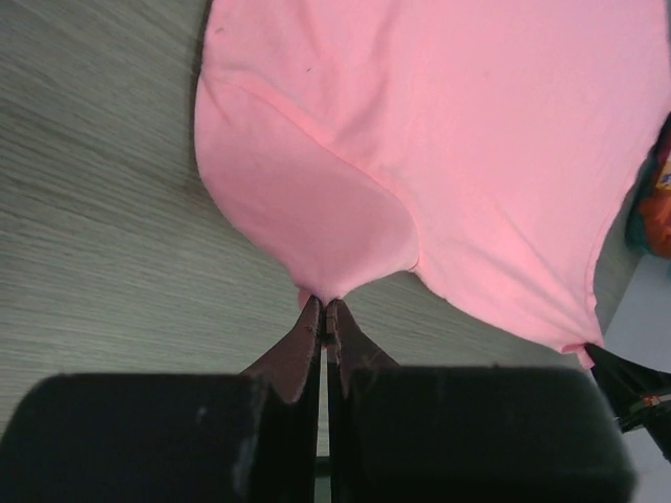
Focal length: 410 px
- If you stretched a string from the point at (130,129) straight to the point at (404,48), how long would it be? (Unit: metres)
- 0.184 metres
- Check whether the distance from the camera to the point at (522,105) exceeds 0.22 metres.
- yes
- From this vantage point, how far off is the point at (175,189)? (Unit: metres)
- 0.215 metres
